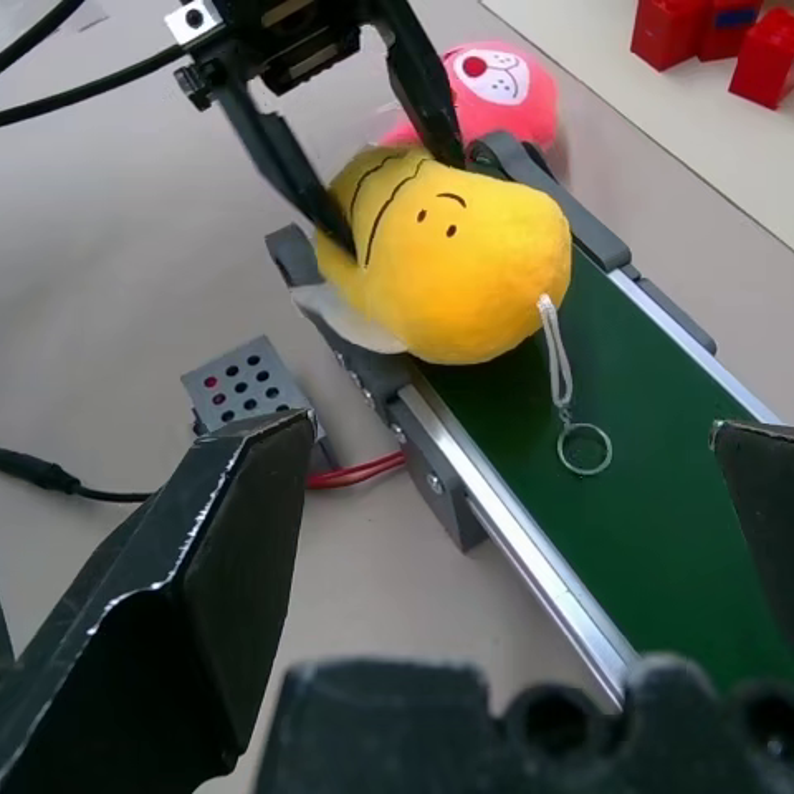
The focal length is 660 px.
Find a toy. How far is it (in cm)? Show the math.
Position in the image: (452, 263)
Endpoints: (405, 352), (473, 173)
Size in pixels = sqrt((473 - 405)**2 + (352 - 173)**2) = 191 px
True size ~ 5.5 cm
Distance from the camera = focal length * true size / size in pixels = 660 * 5.5 / 191 = 19.0 cm
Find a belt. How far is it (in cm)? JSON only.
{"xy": [642, 497], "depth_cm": 19.4}
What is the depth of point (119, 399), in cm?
29.4
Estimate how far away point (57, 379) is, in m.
0.301
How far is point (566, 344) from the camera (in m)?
0.224
